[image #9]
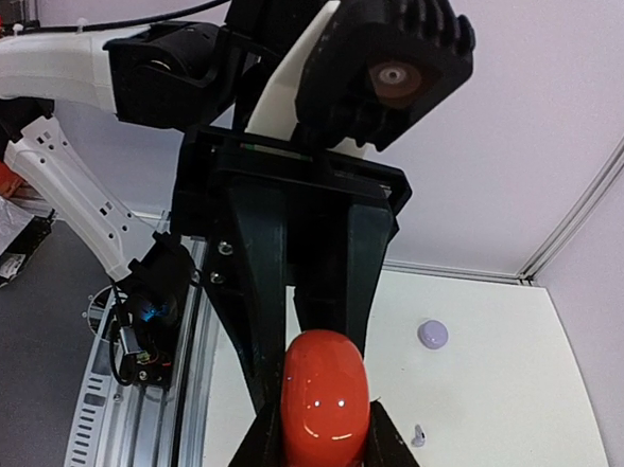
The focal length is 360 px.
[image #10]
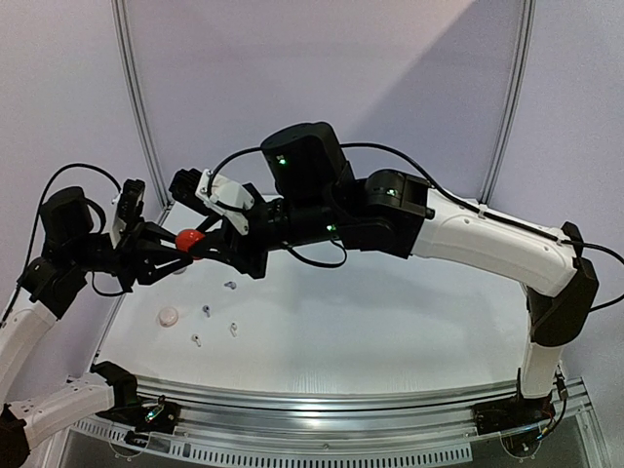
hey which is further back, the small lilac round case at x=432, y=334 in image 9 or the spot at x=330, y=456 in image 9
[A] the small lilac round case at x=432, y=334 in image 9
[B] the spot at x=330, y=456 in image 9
[A]
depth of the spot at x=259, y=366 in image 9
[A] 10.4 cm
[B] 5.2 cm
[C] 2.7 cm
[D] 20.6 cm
[A]
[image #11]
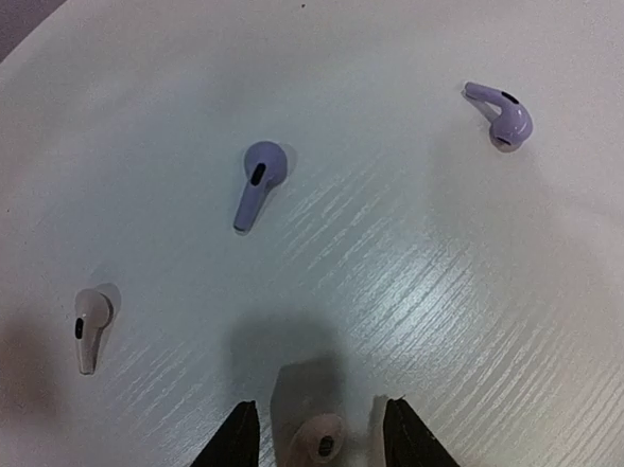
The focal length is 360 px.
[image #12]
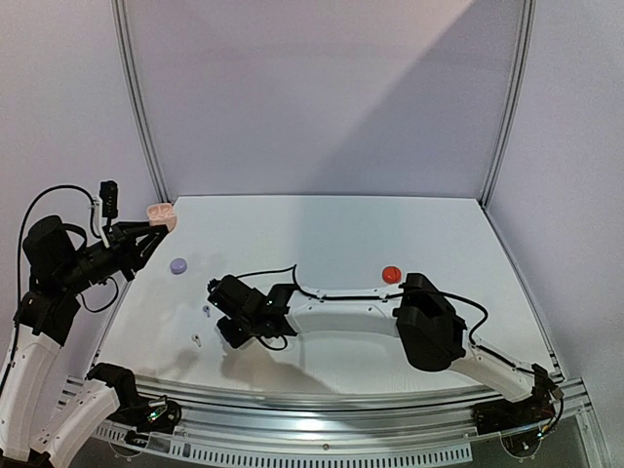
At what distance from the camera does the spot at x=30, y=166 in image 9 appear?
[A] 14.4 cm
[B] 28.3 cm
[B]
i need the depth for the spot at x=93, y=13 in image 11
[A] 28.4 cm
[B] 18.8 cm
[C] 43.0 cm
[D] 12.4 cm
[B]
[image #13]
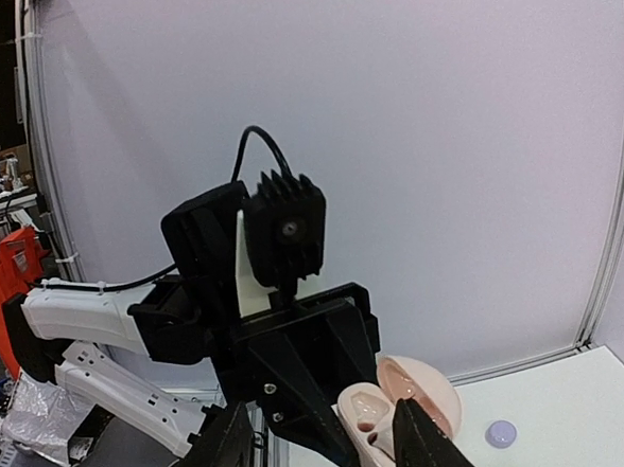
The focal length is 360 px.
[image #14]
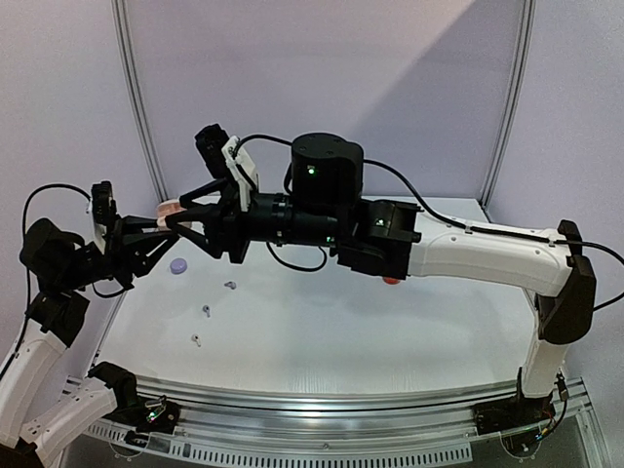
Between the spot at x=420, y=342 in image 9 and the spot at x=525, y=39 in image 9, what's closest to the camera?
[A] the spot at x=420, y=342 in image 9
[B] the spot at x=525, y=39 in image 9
[B]
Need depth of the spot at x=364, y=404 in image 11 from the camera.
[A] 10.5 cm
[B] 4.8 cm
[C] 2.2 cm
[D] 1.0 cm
[A]
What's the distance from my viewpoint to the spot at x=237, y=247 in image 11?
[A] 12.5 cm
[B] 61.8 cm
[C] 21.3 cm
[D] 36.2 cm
[A]
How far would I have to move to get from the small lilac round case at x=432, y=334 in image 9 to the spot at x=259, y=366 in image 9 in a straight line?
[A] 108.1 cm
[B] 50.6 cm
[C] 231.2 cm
[B]
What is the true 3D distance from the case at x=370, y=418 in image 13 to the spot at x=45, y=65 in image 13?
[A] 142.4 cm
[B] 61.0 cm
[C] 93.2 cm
[B]
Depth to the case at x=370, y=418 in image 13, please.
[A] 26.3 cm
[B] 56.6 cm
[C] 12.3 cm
[C]
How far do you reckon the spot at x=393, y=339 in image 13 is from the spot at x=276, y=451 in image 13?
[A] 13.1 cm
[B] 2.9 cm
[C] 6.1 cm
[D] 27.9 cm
[D]
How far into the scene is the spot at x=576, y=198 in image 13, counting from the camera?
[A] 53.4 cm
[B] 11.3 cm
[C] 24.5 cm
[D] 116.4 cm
[A]
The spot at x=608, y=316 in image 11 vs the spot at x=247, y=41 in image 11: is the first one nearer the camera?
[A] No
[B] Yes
[B]
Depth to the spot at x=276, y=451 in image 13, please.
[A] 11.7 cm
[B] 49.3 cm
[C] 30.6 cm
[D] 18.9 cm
[B]
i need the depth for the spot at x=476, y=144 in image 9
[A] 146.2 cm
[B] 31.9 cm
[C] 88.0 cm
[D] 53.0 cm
[D]
